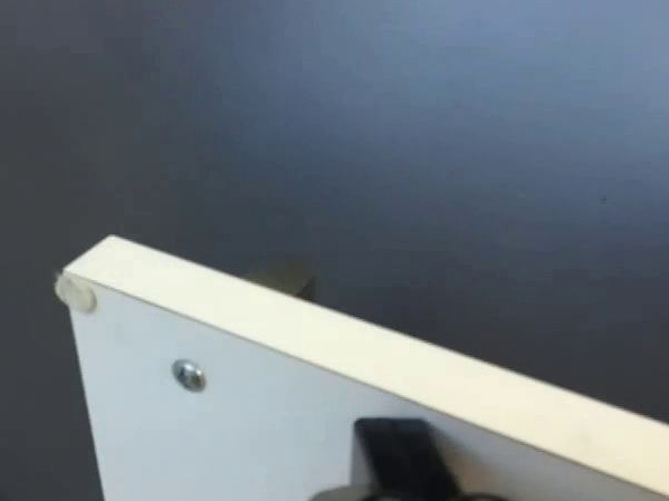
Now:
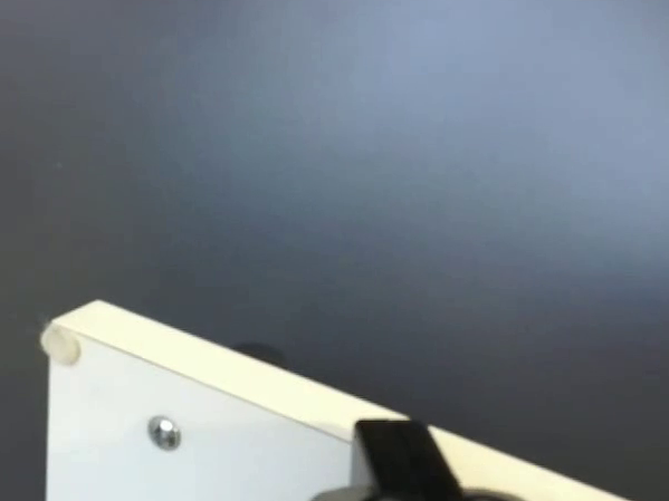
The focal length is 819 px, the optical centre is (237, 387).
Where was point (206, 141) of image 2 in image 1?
[295, 46]
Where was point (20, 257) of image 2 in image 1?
[121, 168]
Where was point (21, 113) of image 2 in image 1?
[119, 32]
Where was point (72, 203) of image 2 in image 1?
[168, 114]
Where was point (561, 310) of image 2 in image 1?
[637, 183]
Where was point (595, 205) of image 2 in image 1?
out of view
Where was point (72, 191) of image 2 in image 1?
[168, 103]
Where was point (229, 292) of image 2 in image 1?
[320, 188]
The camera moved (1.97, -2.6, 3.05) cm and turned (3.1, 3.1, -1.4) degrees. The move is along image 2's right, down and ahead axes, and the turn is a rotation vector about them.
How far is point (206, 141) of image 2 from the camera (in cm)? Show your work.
Same point in image 1: (295, 46)
Lens distortion: small
With the camera's turn undone = (295, 46) rotated by (-3.1, -3.1, 1.4) degrees = (257, 99)
Disparity in x = 257 - 206 = 51 px
Pixels from centre = 257 - 237 = 20 px
Depth = (focal length * move right - pixels from centre * move ahead) / disparity = (819 * 1.97 - 20 * 3.05) / 51 = (1613.43 - 61) / 51 = 1552.43 / 51 = 30.4 cm
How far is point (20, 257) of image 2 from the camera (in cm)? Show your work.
Same point in image 1: (121, 168)
Lens distortion: small
With the camera's turn undone = (121, 168) rotated by (-3.1, -3.1, 1.4) degrees = (82, 210)
Disparity in x = 82 - 20 = 62 px
Pixels from centre = 82 - 237 = -155 px
Depth = (focal length * move right - pixels from centre * move ahead) / disparity = (819 * 1.97 - (-155) * 3.05) / 62 = (1613.43 - (-472.75)) / 62 = 2086.18 / 62 = 33.6 cm
